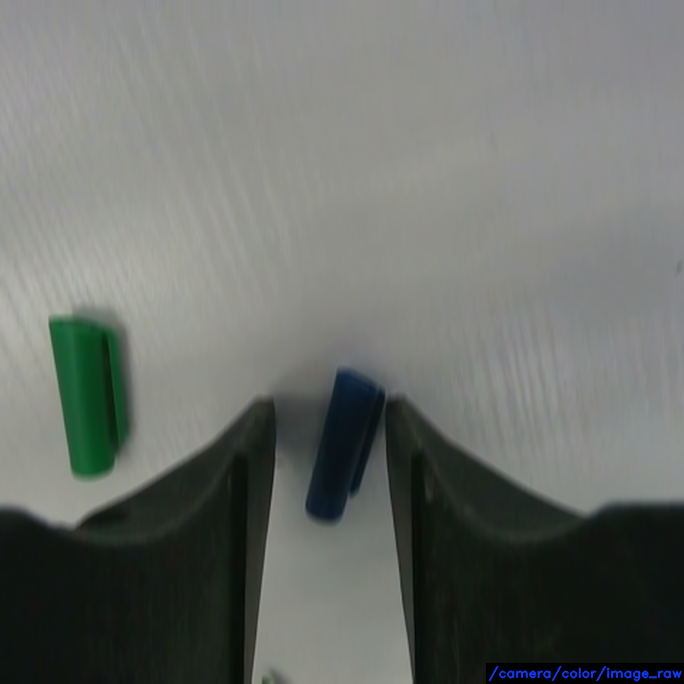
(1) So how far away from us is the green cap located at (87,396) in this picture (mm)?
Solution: approximately 138 millimeters
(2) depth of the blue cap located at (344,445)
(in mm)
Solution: approximately 147 millimeters
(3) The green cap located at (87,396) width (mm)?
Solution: approximately 15 millimeters
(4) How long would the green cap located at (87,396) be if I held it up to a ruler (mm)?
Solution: approximately 41 millimeters
